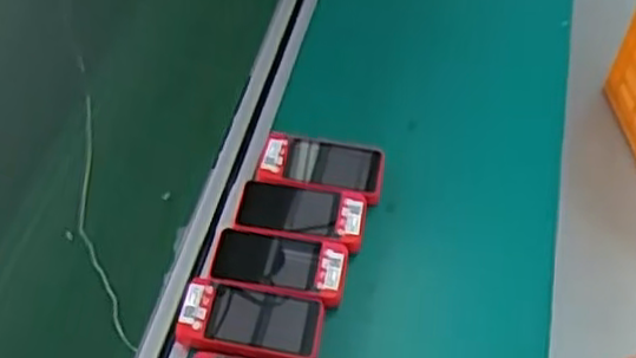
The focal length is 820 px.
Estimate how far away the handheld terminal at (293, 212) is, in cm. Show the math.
Opposite edges: (241, 197), (364, 227)
True size ≈ 11.8 cm
Size in pixels = sqrt((364 - 241)^2 + (227 - 197)^2) = 127 px
Depth = focal length * true size / size in pixels = 820 * 11.8 / 127 = 76.2 cm
